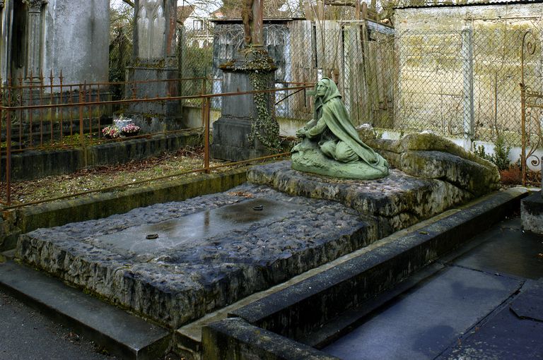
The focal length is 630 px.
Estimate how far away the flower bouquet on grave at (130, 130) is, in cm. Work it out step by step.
Edge pixels: (120, 131), (140, 128)
Real size ≈ 38.5 cm
Apparent size = sqrt((140 - 120)^2 + (131 - 128)^2) = 20 px
Depth = focal length * real size / apparent size = 630 * 38.5 / 20 = 1212.8 cm
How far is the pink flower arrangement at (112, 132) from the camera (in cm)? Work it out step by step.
Edge pixels: (101, 131), (120, 131)
Real size ≈ 35.5 cm
Apparent size = 120 - 101 = 19 px
Depth = focal length * real size / apparent size = 630 * 35.5 / 19 = 1177.1 cm
